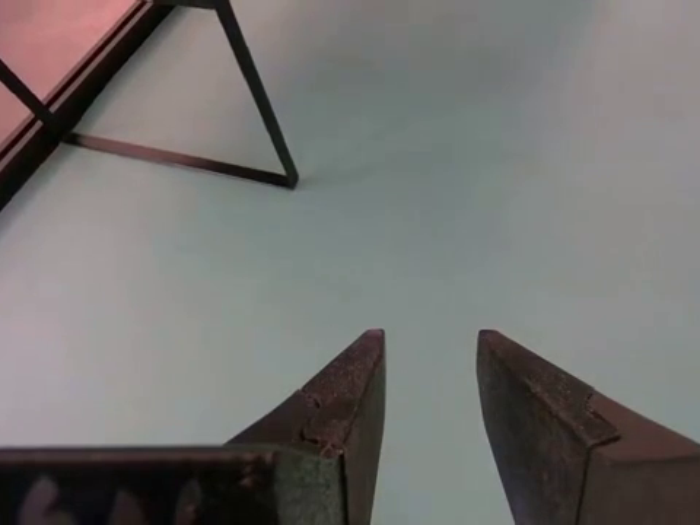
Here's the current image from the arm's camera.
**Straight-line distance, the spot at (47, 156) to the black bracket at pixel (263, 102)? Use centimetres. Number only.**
22.0

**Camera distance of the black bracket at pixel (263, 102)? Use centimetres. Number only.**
27.1

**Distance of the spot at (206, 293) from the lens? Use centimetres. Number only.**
30.2

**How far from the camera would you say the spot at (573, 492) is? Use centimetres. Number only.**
5.9

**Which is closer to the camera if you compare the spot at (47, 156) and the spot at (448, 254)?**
spot at (448, 254)

